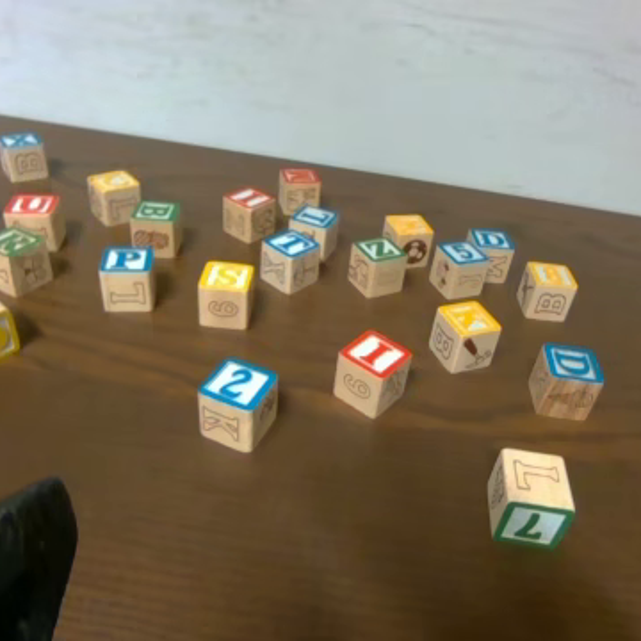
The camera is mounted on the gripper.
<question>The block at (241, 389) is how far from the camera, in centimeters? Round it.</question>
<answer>28 cm</answer>
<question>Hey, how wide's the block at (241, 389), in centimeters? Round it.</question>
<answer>4 cm</answer>
